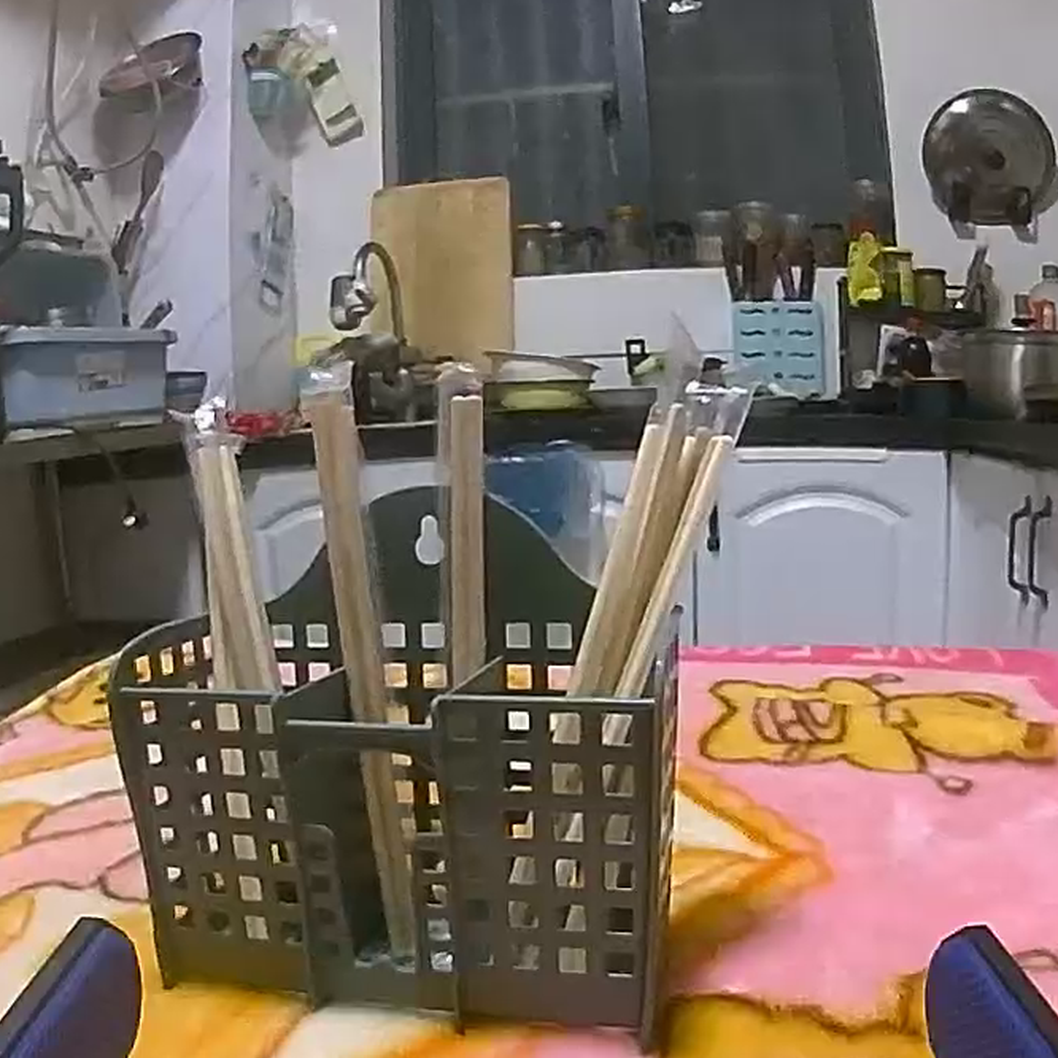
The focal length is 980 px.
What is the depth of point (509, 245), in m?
1.980
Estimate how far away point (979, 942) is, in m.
0.105
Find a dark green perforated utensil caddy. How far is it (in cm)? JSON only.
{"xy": [537, 801], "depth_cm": 27.1}
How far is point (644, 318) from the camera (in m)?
1.971
